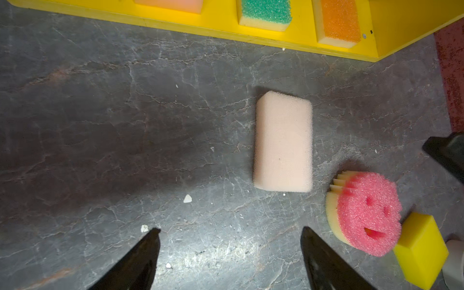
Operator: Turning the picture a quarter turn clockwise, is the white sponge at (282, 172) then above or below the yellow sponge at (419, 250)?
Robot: above
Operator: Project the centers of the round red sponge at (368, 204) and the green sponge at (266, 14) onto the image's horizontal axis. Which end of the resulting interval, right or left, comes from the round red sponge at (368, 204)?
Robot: right
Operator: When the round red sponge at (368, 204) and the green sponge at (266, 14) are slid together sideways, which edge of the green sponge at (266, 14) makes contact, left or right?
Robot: right
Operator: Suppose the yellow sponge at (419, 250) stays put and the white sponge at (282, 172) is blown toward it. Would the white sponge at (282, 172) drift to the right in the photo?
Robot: yes
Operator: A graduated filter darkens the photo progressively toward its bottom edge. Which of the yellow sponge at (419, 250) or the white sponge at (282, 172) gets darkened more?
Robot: the yellow sponge
